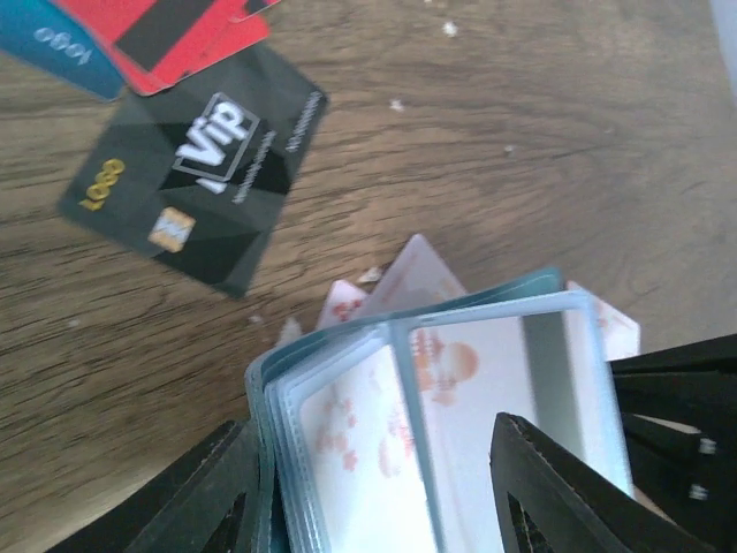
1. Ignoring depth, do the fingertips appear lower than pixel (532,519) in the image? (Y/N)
N
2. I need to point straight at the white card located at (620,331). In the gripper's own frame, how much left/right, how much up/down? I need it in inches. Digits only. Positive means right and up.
(6.0, -2.9)
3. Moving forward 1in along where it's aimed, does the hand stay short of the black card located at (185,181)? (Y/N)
Y
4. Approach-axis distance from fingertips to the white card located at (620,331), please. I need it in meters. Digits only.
0.167
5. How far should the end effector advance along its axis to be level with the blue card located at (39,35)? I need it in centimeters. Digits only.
5.9
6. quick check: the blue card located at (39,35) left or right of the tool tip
left
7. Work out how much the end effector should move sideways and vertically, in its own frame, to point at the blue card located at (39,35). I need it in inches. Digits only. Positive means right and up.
(-3.4, 3.2)
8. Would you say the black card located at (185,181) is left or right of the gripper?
left
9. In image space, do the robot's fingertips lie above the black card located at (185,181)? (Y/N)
N
